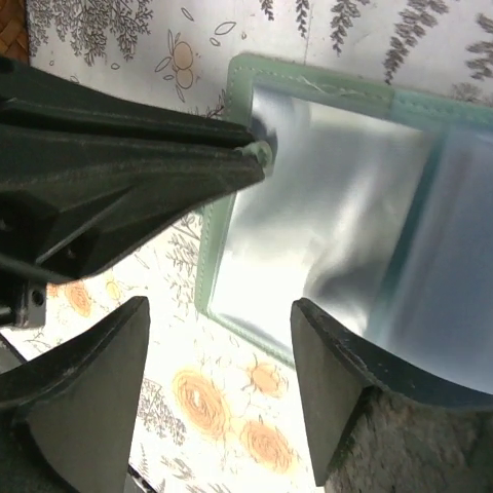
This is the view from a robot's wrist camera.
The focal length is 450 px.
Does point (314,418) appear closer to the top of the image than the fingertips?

No.

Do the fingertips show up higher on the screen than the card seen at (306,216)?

No.

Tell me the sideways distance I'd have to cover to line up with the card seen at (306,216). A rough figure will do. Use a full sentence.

The side-to-side move that centers the gripper on the card seen at (306,216) is 3 cm right.

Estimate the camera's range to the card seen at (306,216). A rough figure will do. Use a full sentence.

Looking through the camera, the card seen at (306,216) is about 15 cm away.

